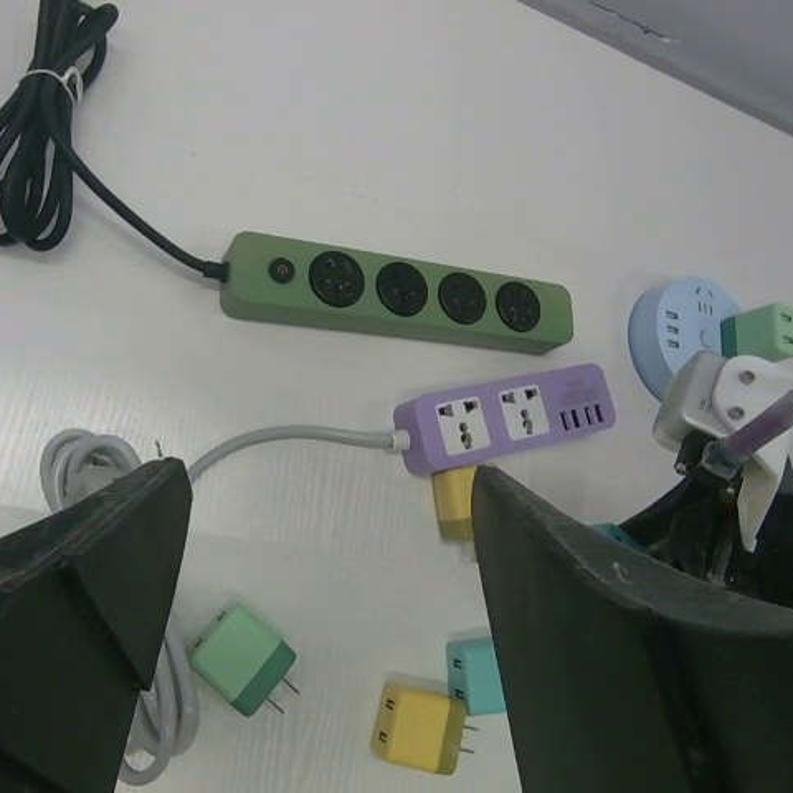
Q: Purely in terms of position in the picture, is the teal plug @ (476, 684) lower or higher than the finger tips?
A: Lower
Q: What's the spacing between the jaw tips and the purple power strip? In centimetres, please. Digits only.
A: 27.6
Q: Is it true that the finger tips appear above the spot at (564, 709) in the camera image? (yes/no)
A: Yes
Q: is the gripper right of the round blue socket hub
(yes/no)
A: No
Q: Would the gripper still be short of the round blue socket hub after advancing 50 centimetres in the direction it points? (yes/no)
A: No
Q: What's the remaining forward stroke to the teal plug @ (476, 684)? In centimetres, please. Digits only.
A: 3.0
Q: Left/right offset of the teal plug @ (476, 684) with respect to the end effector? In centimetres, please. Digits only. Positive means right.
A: 8.0
